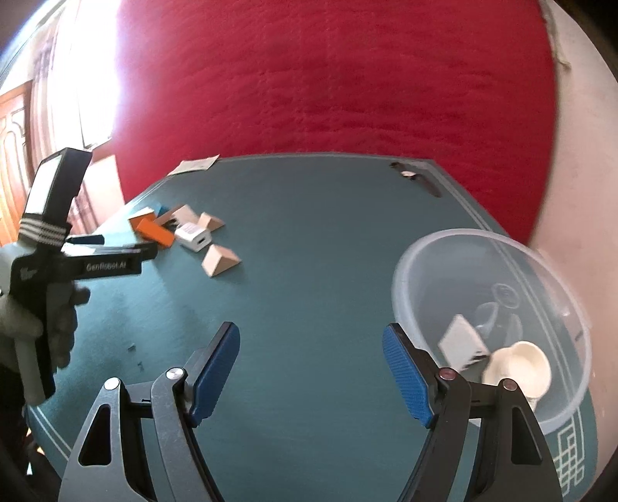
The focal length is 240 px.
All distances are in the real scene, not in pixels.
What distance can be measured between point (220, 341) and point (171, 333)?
12.8 centimetres

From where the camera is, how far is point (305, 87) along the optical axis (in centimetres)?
52.1

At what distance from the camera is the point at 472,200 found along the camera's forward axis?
14.48 inches

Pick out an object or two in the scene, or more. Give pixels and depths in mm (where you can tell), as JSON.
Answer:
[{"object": "clear plastic bowl", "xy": [444, 247]}, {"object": "white box", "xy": [462, 344], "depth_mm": 130}, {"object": "white cup", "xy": [520, 367]}]

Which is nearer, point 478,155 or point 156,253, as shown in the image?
point 156,253

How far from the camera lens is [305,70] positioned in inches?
19.21

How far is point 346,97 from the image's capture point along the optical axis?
0.522 m

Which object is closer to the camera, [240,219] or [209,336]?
[209,336]

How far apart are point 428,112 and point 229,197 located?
21.97 inches

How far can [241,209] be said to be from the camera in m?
0.358

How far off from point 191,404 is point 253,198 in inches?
14.43

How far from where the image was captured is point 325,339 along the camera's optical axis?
0.176 metres

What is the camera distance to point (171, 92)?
1.782 ft

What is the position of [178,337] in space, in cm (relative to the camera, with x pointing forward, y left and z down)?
(17.7, 11.3, 6.6)

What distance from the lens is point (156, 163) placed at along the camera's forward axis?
69.8cm

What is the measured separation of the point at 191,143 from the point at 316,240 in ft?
2.138

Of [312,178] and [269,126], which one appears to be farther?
[269,126]

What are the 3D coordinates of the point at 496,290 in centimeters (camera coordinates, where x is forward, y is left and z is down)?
(19.3, -19.8, 3.1)
